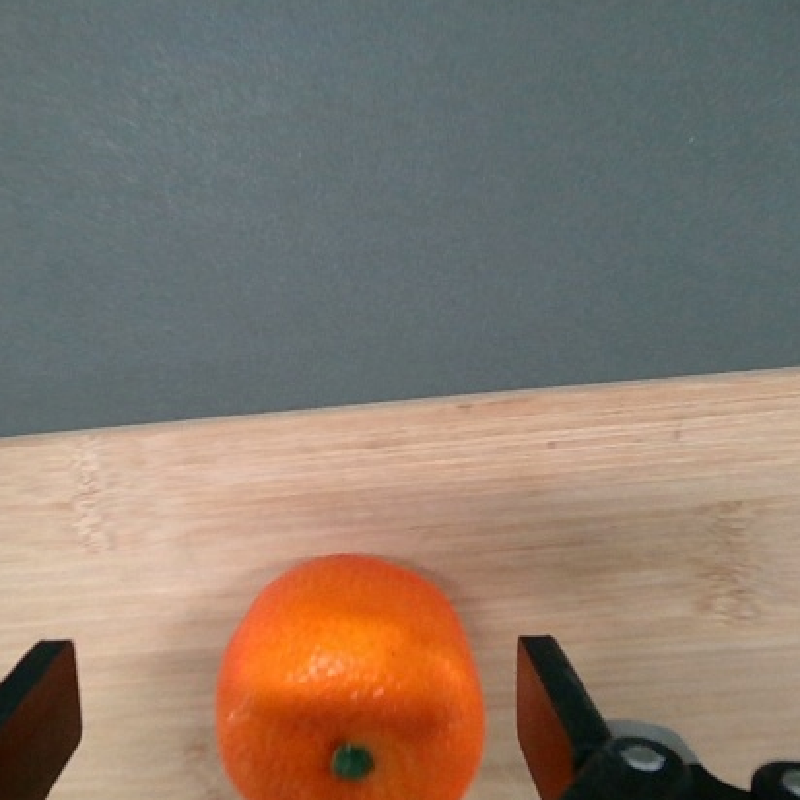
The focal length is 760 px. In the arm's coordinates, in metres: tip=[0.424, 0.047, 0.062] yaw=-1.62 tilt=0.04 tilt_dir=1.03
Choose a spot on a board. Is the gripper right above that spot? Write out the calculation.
Board: at (711, 534)
Going straight down, the gripper lands at: (302, 675)
Offset right in the picture ≈ 0.113 m
Offset up in the picture ≈ 0.020 m
Picture right, in the arm's axes = (cos(yaw), sin(yaw)) = (cos(-1.62), sin(-1.62)) = (-0.049, -0.999)
Picture up, in the arm's axes = (-sin(yaw), cos(yaw)) = (0.999, -0.049)
Move = offset right × picture right + offset up × picture up = 0.113 × (-0.049, -0.999) + 0.020 × (0.999, -0.049) = (0.014, -0.114) m
Target = tip + move = (0.424, 0.047) + (0.014, -0.114) = (0.438, -0.067) m
Distance to move = √(0.014² + (-0.114)²) = 0.115 m
Lined up (within 0.02 m)? 0.115 ≥ 0.02, so no
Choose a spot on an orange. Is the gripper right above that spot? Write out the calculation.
Orange: at (348, 686)
Going straight down, the gripper lands at: (302, 675)
Offset right in the picture ≈ 0.010 m
Offset up in the picture ≈ -0.002 m
Picture right, in the arm's axes = (cos(yaw), sin(yaw)) = (cos(-1.62), sin(-1.62)) = (-0.049, -0.999)
Picture up, in the arm's axes = (-sin(yaw), cos(yaw)) = (0.999, -0.049)
Move = offset right × picture right + offset up × picture up = 0.010 × (-0.049, -0.999) + (-0.002) × (0.999, -0.049) = (-0.002, -0.010) m
Target = tip + move = (0.424, 0.047) + (-0.002, -0.010) = (0.422, 0.037) m
Distance to move = √((-0.002)² + (-0.010)²) = 0.010 m
Lined up (within 0.02 m)? 0.010 < 0.02, so yes
